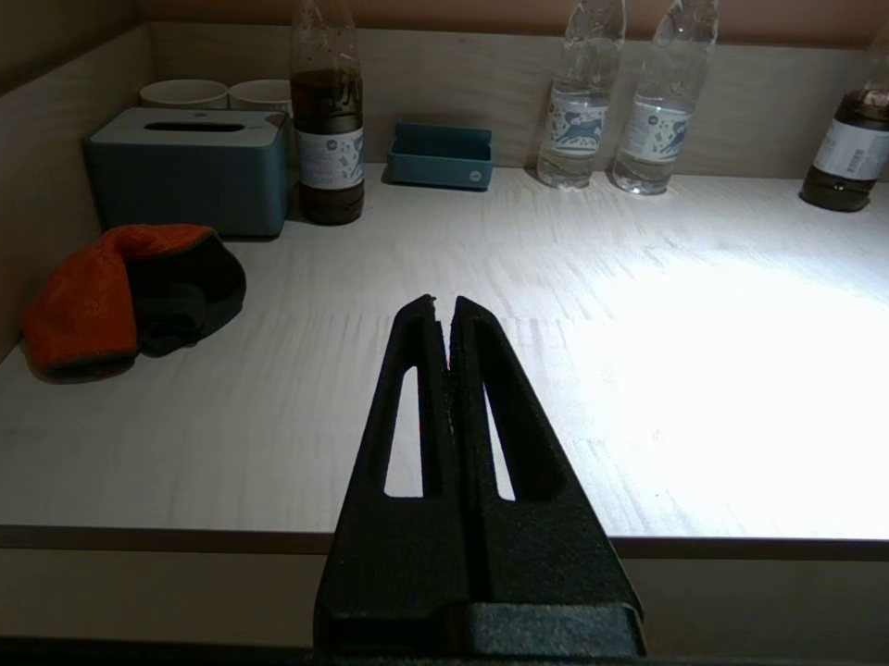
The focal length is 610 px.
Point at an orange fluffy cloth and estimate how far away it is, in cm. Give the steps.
Location: (143, 294)
Opposite edges: (24, 336), (233, 255)
Apparent size = √((233 − 24)² + (336 − 255)²) = 224 px
Actual size ≈ 15.4 cm
Distance = focal length × actual size ÷ apparent size = 610 × 15.4 ÷ 224 = 41.9 cm
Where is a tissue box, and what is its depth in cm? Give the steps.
Location: (184, 163)
Opposite edges: (88, 169), (285, 174)
Apparent size = √((285 − 88)² + (174 − 169)²) = 197 px
Actual size ≈ 16.5 cm
Distance = focal length × actual size ÷ apparent size = 610 × 16.5 ÷ 197 = 51.1 cm
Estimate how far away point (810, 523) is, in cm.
32.6
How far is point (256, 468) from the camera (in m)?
0.34
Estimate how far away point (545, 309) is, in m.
0.48
